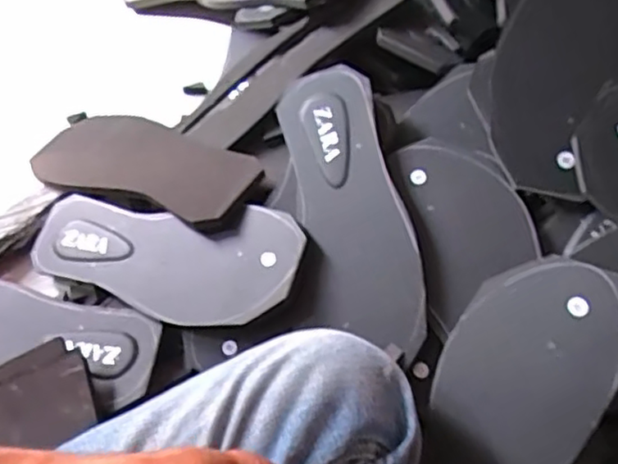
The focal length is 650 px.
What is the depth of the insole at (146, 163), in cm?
58.4
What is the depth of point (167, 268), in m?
0.525
